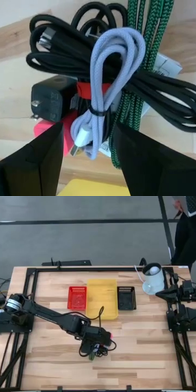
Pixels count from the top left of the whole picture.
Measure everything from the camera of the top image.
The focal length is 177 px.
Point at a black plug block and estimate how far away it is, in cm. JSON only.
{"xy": [51, 100], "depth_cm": 14.8}
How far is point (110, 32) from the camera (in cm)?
10.0
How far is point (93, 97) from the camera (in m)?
0.115
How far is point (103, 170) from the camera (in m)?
0.245
